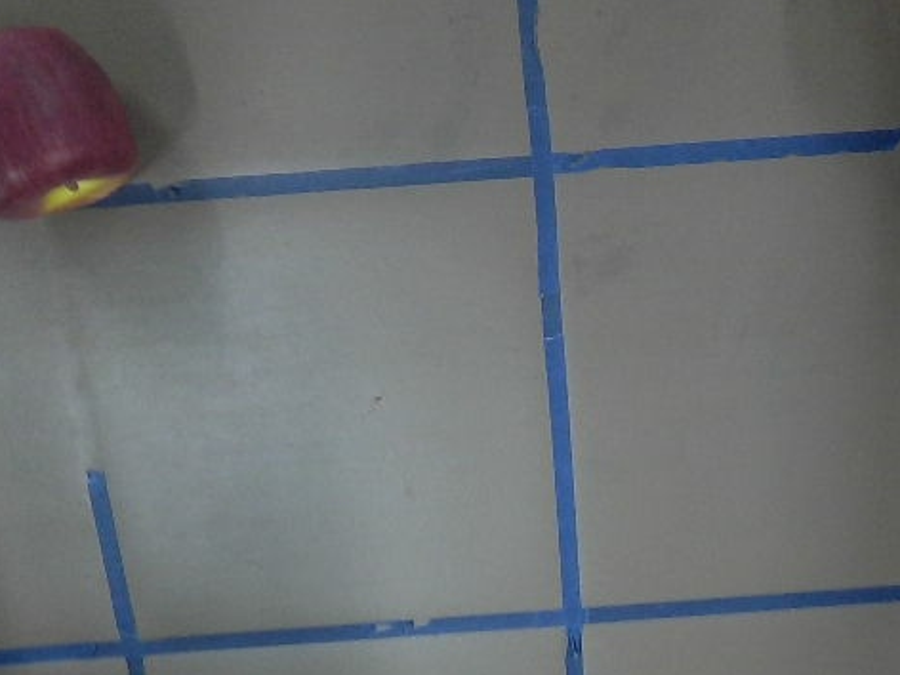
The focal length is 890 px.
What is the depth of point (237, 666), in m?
0.496
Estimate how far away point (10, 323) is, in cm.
44.6
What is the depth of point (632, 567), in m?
0.487
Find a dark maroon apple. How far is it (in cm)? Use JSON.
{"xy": [44, 134], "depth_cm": 36.2}
